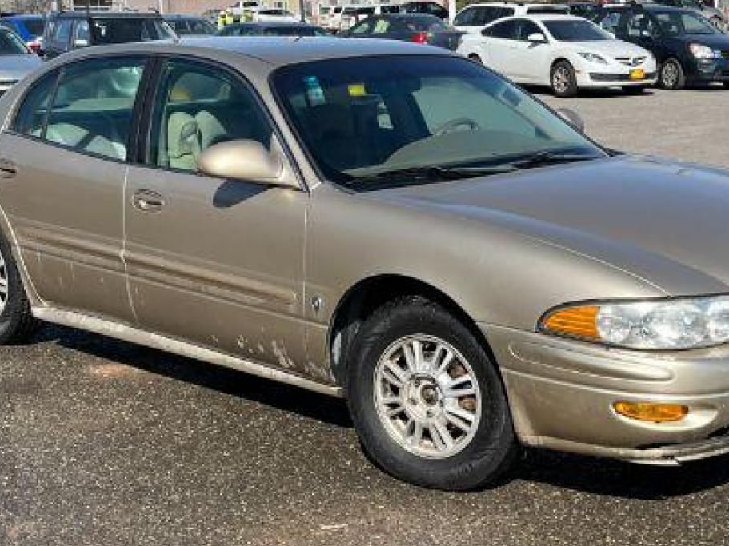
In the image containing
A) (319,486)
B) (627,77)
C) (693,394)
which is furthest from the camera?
(627,77)

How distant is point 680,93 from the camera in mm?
22474

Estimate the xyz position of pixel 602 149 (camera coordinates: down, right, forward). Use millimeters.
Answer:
(-543, 1044, 5167)

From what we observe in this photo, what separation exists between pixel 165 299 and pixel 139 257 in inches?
8.8

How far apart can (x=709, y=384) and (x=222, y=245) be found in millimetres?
1987

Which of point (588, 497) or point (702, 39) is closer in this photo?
point (588, 497)

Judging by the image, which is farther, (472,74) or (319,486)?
(472,74)

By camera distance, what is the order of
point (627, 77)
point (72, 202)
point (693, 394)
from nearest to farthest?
point (693, 394)
point (72, 202)
point (627, 77)

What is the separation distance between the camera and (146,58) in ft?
17.0

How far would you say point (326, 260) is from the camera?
14.0 ft

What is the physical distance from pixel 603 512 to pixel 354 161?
5.30 feet

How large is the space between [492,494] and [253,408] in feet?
4.52

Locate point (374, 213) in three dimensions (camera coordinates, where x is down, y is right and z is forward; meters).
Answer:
(-0.21, 0.03, 4.16)

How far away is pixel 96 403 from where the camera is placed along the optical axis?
206 inches

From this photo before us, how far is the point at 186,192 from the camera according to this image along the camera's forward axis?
4763mm

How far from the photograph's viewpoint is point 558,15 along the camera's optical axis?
78.9 feet

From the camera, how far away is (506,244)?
149 inches

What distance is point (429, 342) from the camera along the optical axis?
403 centimetres

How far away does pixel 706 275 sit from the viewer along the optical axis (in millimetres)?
3609

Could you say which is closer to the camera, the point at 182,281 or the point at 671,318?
the point at 671,318

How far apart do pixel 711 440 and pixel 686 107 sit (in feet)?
54.3

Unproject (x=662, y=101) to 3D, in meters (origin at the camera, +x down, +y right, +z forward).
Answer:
(-2.99, 5.22, 20.64)

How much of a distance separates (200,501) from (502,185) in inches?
61.8
